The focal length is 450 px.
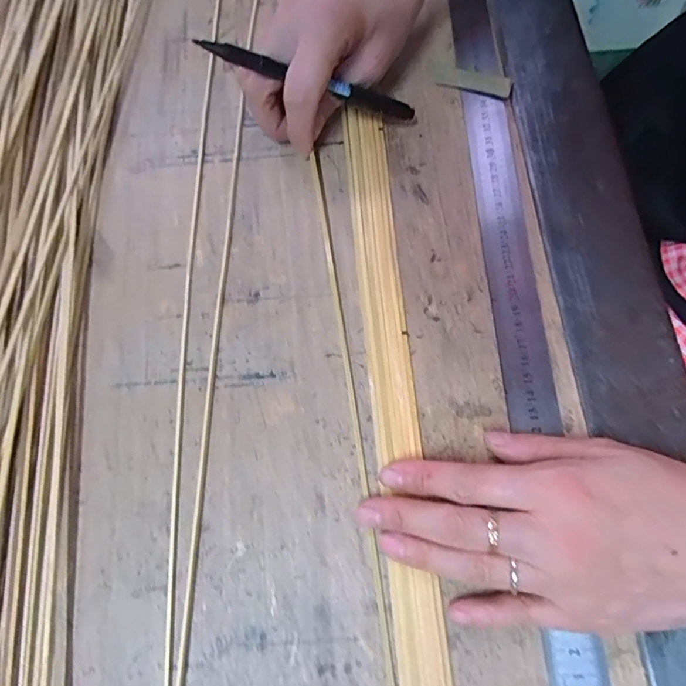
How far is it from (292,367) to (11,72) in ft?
0.881

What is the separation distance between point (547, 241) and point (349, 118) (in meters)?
0.151

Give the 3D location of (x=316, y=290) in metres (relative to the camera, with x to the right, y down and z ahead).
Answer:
(-0.016, -0.032, 0.273)

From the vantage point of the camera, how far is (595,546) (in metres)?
0.192

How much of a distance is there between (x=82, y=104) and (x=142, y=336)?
17.3cm

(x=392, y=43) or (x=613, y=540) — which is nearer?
(x=613, y=540)

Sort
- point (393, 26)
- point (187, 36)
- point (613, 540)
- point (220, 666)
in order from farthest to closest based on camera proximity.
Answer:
point (187, 36), point (393, 26), point (220, 666), point (613, 540)

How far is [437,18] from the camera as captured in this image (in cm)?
33.2

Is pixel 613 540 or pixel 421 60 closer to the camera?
pixel 613 540

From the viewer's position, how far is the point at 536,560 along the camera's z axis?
0.651 ft

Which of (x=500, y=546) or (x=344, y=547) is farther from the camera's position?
(x=344, y=547)

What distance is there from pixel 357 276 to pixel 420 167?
0.287ft

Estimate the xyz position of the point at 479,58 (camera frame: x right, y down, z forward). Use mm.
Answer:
(97, -202, 321)

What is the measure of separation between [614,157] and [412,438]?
218 mm

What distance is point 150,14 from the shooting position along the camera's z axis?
0.346 m

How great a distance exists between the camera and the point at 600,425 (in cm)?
24.3

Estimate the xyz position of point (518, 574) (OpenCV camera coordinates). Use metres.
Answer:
(0.078, 0.103, 0.201)

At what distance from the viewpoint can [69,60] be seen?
1.025 feet

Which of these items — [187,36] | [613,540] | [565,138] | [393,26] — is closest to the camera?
[613,540]

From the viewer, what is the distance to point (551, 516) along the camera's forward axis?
200 millimetres

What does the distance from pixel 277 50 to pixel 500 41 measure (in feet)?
0.557

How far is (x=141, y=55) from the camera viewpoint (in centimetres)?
33.2

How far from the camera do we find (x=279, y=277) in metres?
0.277
